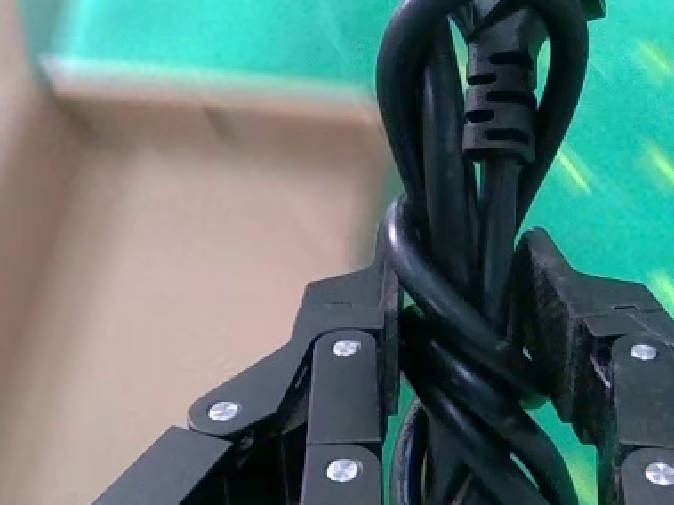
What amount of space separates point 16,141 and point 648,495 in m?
0.337

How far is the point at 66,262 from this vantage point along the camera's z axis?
1.287 ft

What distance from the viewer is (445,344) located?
0.137 m

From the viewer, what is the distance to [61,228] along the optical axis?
15.38 inches

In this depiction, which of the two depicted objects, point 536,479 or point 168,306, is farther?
point 168,306

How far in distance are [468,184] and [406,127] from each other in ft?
0.050

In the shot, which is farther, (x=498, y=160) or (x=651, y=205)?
(x=651, y=205)

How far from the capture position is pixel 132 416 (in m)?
0.363

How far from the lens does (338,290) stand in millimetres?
135

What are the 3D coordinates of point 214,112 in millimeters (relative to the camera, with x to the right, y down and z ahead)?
(-53, -62, 350)

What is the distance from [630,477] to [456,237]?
5.9 cm

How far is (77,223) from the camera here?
39.5 centimetres

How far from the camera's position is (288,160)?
1.201ft

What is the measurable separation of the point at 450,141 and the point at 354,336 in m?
0.040

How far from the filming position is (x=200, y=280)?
370 millimetres

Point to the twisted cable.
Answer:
[486,77]

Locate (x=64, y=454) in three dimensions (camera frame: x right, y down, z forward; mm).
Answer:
(-123, 92, 369)
